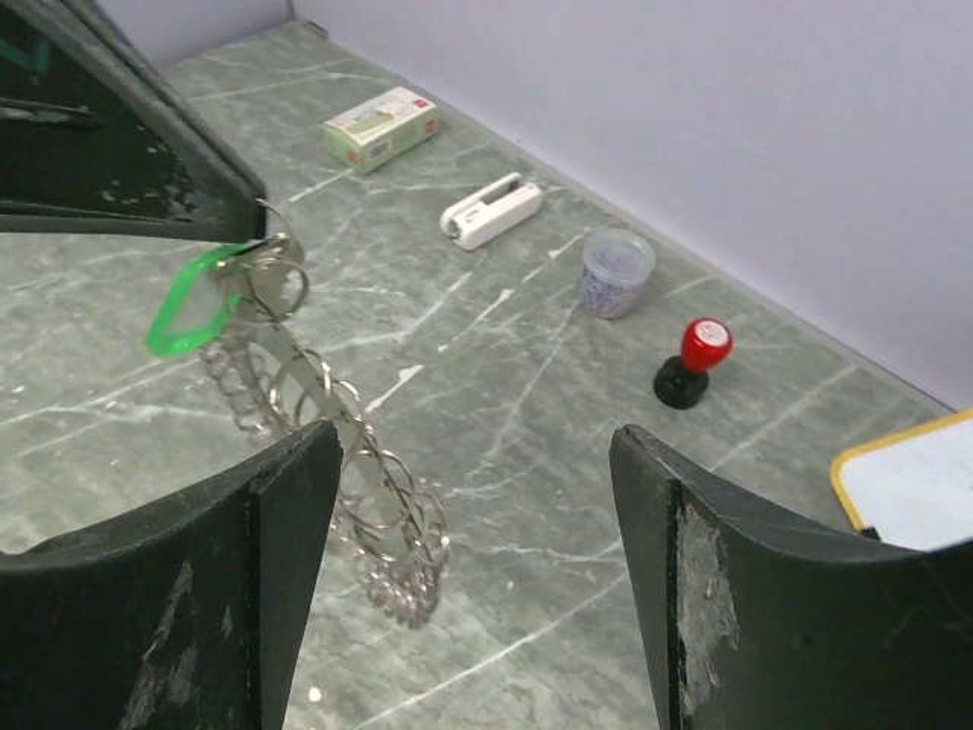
Suppose a haze effect is added that grows stronger toward the bottom of the picture; which of the red-capped knob at <707, 341> or the white stapler at <508, 201> looks hazier?
Answer: the red-capped knob
To approach the white stapler at <508, 201> from the side away from the red-capped knob at <707, 341>, do I come in from the right or left, in the camera view?
Answer: left
A person stands in front of the camera, facing it. Which of their hands, left or right, is nearer to the red-capped knob at <707, 341>?
Answer: left
